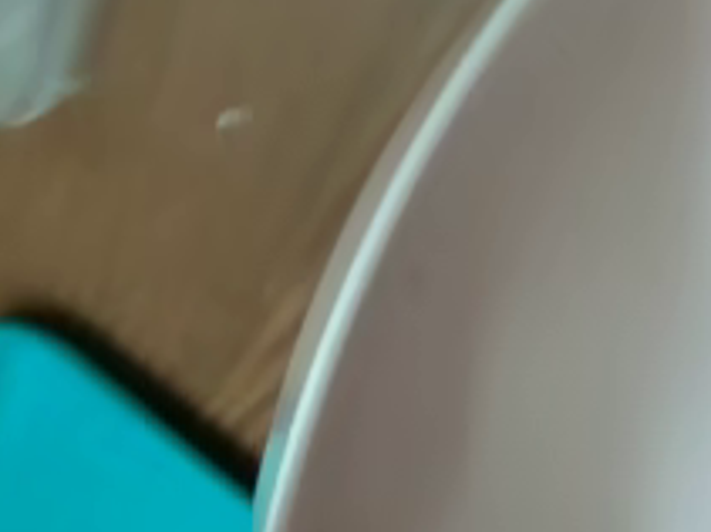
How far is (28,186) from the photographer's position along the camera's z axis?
37.8cm

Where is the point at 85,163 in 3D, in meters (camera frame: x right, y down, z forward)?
(-0.090, -0.034, 0.358)

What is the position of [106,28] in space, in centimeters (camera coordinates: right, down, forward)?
(-7.5, -7.2, 32.2)

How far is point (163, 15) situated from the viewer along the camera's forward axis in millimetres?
309

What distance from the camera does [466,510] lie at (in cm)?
11.8

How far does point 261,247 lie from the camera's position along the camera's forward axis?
0.337 m

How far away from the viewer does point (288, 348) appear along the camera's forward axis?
0.355 m

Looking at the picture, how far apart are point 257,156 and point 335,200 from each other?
27 millimetres

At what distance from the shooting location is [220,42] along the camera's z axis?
0.997 ft

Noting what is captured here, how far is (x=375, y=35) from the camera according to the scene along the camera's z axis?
27.9 centimetres

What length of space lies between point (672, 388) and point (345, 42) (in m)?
0.182

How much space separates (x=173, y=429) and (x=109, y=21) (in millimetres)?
160

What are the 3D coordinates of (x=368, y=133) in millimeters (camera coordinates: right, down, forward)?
(3, -36, 296)

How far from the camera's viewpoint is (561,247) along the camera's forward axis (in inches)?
4.65

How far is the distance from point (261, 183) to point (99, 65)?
0.064 meters

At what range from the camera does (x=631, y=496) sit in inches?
4.79
